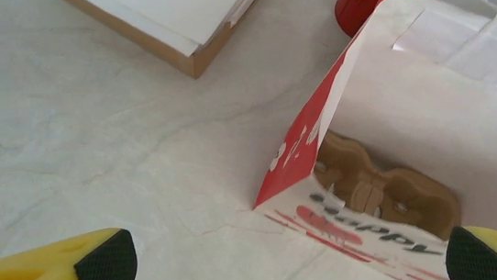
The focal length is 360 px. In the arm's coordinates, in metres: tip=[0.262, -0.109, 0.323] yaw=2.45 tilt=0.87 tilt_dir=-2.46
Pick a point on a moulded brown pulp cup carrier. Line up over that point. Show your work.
Moulded brown pulp cup carrier: at (385, 192)
Spot straight below the gripper: (221, 258)
Error right in the picture ≈ 0.178 m
Error up in the picture ≈ 0.068 m
Picture right, in the arm's axes = (cos(yaw), sin(yaw)) = (cos(2.45), sin(2.45)) = (-0.770, 0.638)
Picture up, in the arm's axes = (-sin(yaw), cos(yaw)) = (-0.638, -0.770)
Move = error right × picture right + error up × picture up = 0.178 × (-0.770, 0.638) + 0.068 × (-0.638, -0.770) = (-0.180, 0.061) m
Goal = tip + move = (0.262, -0.109) + (-0.180, 0.061) = (0.082, -0.048) m
Distance to move = √((-0.180)² + 0.061²) = 0.190 m
Lined up before the move (within 0.02 m)? 0.190 ≥ 0.02, so no
